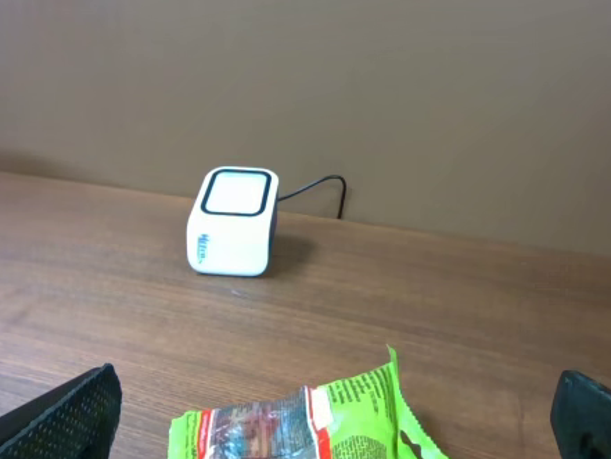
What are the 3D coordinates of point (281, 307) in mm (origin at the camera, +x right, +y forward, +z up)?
(-22, 451, -77)

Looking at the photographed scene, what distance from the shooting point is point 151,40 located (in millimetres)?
625

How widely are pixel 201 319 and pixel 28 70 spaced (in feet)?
1.755

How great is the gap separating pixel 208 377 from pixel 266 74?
0.400 meters

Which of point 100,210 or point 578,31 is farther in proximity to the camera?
point 100,210

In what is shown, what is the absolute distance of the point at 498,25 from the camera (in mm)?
493

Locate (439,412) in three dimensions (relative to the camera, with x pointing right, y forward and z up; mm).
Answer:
(101, 330, -137)

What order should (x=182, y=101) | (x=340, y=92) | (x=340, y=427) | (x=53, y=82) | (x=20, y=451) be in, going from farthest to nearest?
(x=53, y=82), (x=182, y=101), (x=340, y=92), (x=340, y=427), (x=20, y=451)

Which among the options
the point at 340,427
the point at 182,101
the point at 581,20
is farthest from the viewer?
the point at 182,101

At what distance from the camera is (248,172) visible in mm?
552

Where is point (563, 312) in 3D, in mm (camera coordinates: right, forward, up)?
(267, 446, -86)

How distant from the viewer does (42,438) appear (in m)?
0.074

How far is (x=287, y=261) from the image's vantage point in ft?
1.760

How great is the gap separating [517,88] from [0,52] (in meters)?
0.744

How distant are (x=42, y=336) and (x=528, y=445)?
40.3cm

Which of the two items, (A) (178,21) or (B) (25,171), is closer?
(A) (178,21)

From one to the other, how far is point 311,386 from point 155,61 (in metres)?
0.502

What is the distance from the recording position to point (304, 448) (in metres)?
0.265

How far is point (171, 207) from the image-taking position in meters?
0.675

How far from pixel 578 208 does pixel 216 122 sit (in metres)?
0.501

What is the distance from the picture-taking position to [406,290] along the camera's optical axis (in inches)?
18.90

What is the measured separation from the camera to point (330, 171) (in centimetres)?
63.0

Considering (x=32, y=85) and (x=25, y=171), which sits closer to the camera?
(x=32, y=85)
